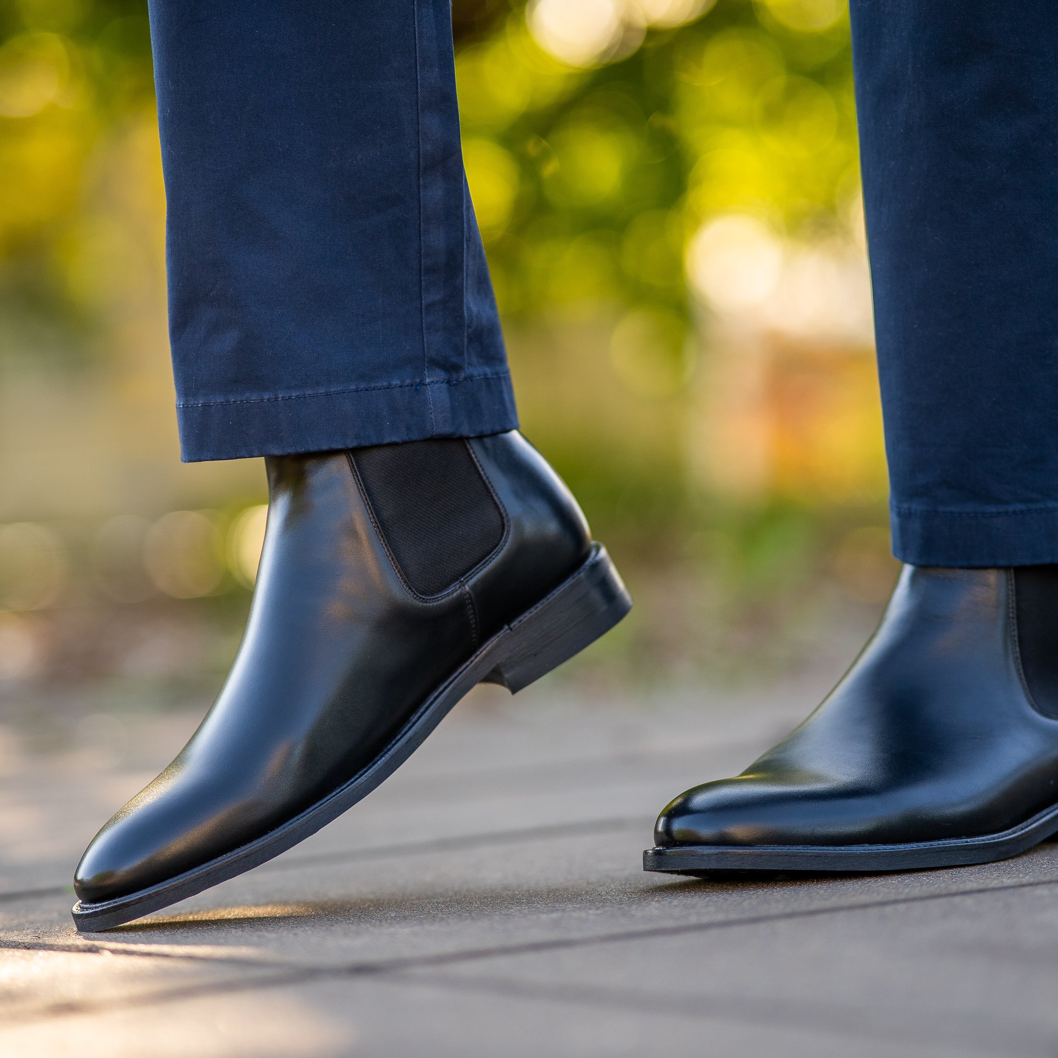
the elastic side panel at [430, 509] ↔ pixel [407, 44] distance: 0.200 m
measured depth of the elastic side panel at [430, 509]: 0.936 m
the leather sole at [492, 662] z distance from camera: 0.965 m
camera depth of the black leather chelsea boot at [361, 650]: 0.908 m
